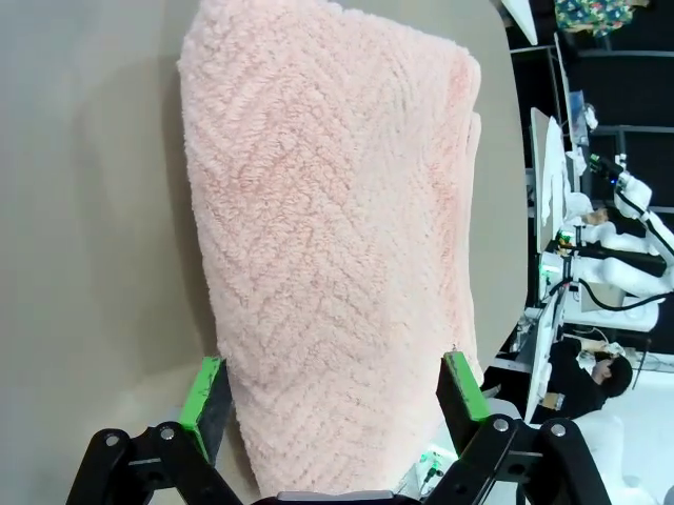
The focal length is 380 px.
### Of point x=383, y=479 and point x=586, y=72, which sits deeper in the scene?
Point x=586, y=72

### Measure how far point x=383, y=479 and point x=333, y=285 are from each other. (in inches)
4.6 inches

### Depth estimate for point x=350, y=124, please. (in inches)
5.8 inches

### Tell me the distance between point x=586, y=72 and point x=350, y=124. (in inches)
175.5 inches

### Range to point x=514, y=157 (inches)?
23.6 inches

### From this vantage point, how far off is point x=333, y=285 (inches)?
6.0 inches

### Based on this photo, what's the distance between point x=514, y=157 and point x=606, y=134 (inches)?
150.3 inches

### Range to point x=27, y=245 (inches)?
4.2 inches

